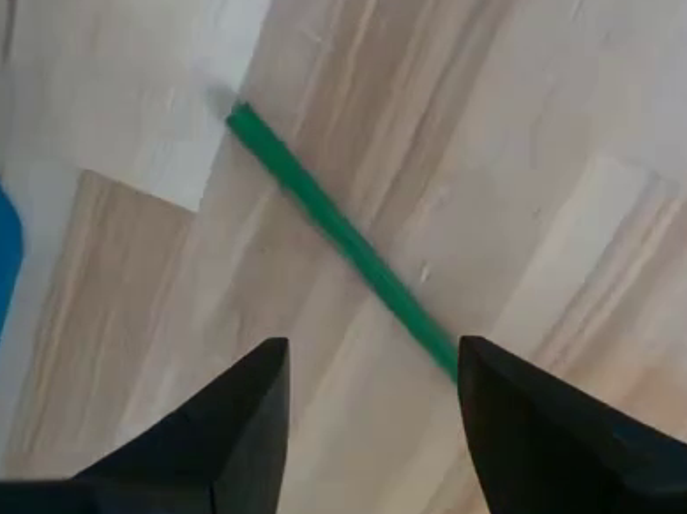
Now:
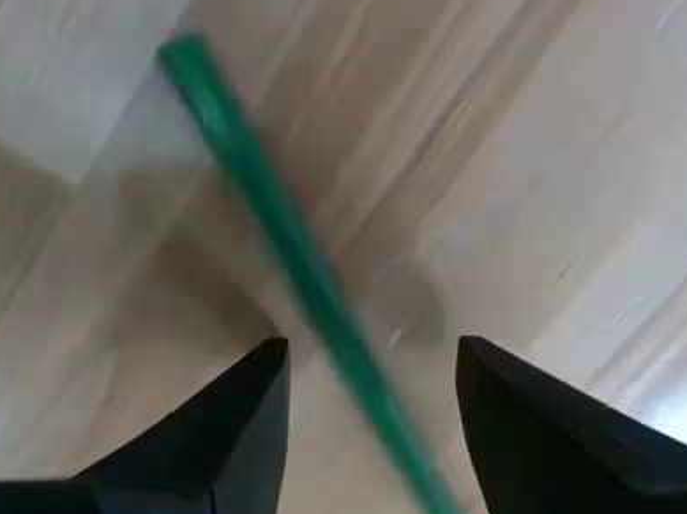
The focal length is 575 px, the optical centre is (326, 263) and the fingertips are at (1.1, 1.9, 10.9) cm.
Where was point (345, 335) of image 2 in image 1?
[385, 283]
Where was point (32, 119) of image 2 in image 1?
[162, 174]
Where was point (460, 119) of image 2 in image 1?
[437, 112]
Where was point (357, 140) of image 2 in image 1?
[367, 145]
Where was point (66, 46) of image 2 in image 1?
[177, 121]
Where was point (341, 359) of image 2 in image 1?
[386, 300]
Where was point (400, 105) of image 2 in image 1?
[392, 114]
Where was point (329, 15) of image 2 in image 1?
[332, 67]
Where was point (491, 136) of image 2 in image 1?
[463, 120]
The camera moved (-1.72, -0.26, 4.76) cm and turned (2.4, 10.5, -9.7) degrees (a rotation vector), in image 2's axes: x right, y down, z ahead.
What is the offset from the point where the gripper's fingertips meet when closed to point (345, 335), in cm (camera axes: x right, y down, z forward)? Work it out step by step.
Same point in image 1: (385, 283)
Lens distortion: small
With the camera's turn undone = (385, 283) rotated by (-2.4, -10.5, 9.7) degrees = (274, 308)
Shift in x = 274 − 345 = -71 px
Pixels from centre = 274 − 326 = -52 px
Depth = (focal length × move right − pixels from centre × move ahead) / shift = (575 × (-1.72) − (-52) × 4.76) / (-71) = (-989 − (-247.52)) / (-71) = -741.48 / (-71) = 10.4 cm
Right of the camera = (x − centre x) × depth / focal length = (345 − 326) × 10.4 / 575 = 0.3 cm
Down from the camera = (y − centre y) × depth / focal length = (335 − 263) × 10.4 / 575 = 1.3 cm
Offset = (right, down, depth) − fingertips = (0.3, 1.3, 10.4) − (1.1, 1.9, 10.9) = (-0.8, -0.6, -0.5) cm
Between the fingers? yes
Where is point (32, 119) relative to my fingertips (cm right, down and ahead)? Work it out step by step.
Same point in image 1: (162, 174)
Lens distortion: small
With the camera's turn undone = (162, 174) rotated by (-2.4, -10.5, 9.7) degrees = (60, 156)
Shift in y = 156 − 119 = 37 px
Pixels from centre = 156 − 263 = -107 px
Depth = (focal length × move down − pixels from centre × move ahead) / shift = (575 × (-0.26) − (-107) × 4.76) / 37 = (-149.5 − (-509.32)) / 37 = 359.82 / 37 = 9.7 cm
Right of the camera = (x − centre x) × depth / focal length = (32 − 326) × 9.7 / 575 = -5.0 cm
Down from the camera = (y − centre y) × depth / focal length = (119 − 263) × 9.7 / 575 = -2.4 cm
Offset = (right, down, depth) − fingertips = (-5.0, -2.4, 9.7) − (1.1, 1.9, 10.9) = (-6.1, -4.3, -1.2) cm
Between the fingers? no
